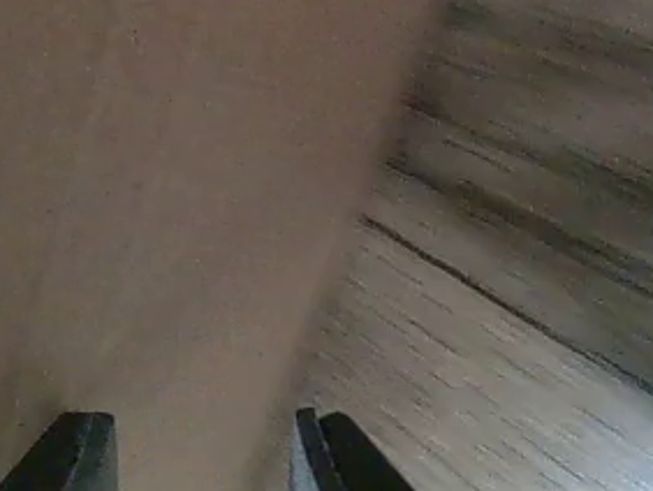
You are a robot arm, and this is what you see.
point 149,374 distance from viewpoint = 4.3 inches
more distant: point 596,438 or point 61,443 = point 596,438
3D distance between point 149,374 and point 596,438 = 2.1 inches
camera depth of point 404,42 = 4.8 inches
